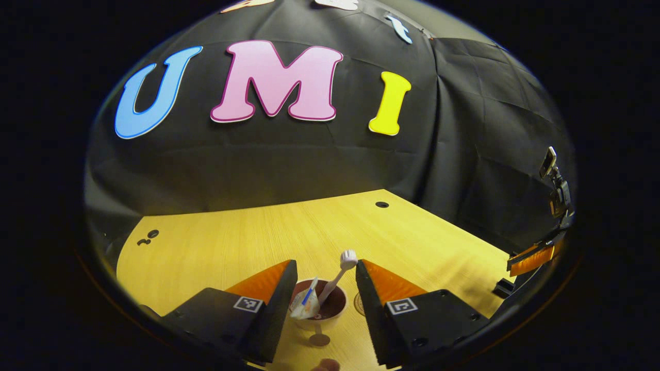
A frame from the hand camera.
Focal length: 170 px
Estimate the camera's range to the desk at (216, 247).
Close to 312 mm.
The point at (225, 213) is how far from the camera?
Maybe 458 mm.
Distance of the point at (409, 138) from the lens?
Looks like 635 mm.
